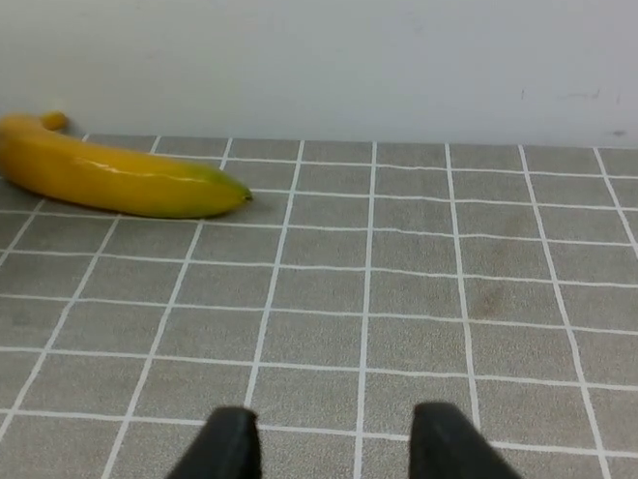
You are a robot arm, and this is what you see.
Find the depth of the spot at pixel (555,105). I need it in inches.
21 in
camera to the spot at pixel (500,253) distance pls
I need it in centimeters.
44 cm
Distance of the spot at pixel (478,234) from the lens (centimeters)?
45 cm
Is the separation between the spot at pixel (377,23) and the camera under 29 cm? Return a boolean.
false
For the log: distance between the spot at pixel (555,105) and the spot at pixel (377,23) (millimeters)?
121 mm
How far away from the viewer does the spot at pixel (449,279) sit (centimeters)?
42 cm
